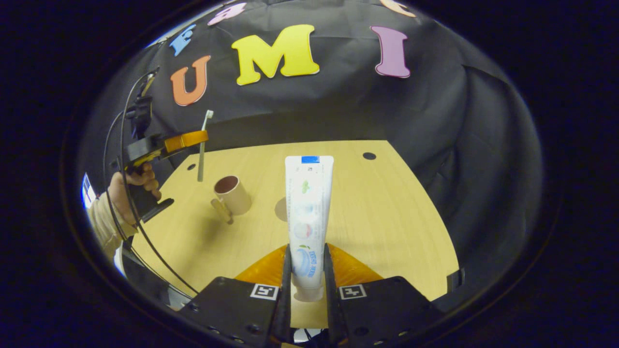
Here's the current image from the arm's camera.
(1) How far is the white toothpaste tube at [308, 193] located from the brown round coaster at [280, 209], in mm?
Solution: 318 mm or so.
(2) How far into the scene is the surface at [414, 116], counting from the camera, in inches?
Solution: The surface at [414, 116] sits about 20.5 in away.
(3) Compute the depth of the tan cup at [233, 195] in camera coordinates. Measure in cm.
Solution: It's about 34.1 cm away.
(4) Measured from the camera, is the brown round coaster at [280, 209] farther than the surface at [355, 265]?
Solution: Yes.
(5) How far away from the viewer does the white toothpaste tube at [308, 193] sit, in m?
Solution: About 0.101 m.
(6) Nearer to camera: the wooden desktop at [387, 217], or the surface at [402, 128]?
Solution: the wooden desktop at [387, 217]
